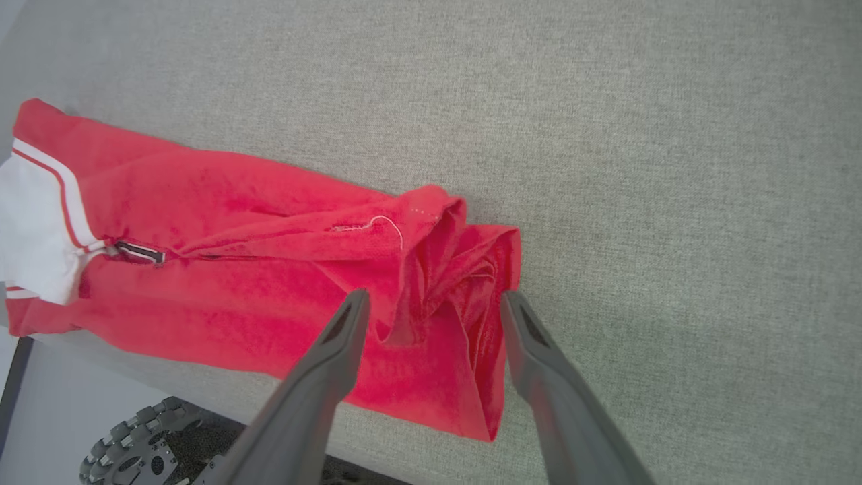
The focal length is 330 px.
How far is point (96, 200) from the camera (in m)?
0.224
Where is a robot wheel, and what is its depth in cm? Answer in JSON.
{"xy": [134, 444], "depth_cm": 40.3}
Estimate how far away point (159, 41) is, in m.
0.270
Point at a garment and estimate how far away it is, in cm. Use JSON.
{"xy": [236, 269], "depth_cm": 19.3}
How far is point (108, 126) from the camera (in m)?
0.256
